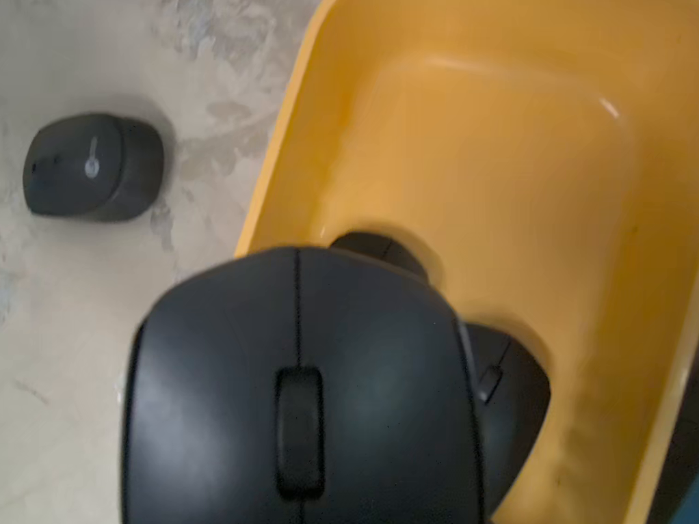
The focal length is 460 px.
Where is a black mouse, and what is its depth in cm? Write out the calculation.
Pixel: (93, 171)
Endpoints: (89, 218), (99, 113)
Size in pixels = sqrt((99 - 89)**2 + (218 - 113)**2) = 105 px
Real size ~ 5.7 cm
Depth = focal length * real size / size in pixels = 460 * 5.7 / 105 = 25.0 cm
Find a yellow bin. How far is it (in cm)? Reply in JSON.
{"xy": [517, 117], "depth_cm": 23.3}
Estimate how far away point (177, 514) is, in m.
0.07
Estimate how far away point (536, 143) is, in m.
0.23
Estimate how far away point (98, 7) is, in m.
0.31
